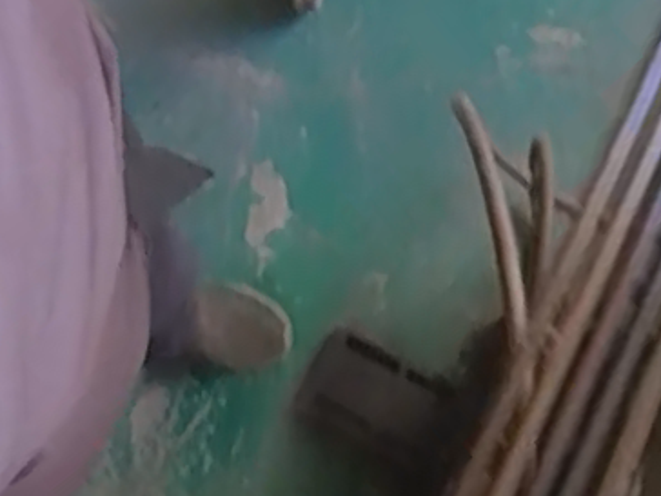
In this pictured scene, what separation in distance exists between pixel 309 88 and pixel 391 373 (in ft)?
1.424

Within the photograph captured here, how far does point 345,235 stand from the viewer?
58.59 inches

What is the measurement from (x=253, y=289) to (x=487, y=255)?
13.37 inches

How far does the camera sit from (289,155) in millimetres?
1514

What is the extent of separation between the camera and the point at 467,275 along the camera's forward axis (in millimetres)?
1483

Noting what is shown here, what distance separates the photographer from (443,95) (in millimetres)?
1525

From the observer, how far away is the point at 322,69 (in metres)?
1.534

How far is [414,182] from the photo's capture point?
1.501 meters

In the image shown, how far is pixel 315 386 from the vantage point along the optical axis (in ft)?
4.724

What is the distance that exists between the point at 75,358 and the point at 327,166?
113.3 cm

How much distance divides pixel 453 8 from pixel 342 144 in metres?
0.275

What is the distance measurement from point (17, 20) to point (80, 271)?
0.361 ft

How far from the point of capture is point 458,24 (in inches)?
61.01

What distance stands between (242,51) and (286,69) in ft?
0.228

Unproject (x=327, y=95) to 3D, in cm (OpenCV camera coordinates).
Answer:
(-0.3, -22.5, 152.4)

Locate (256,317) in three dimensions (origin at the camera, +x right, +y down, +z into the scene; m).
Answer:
(-0.102, 0.096, 1.473)

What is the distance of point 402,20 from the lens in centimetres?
155.7

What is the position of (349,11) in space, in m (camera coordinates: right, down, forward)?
(0.029, -0.357, 1.553)
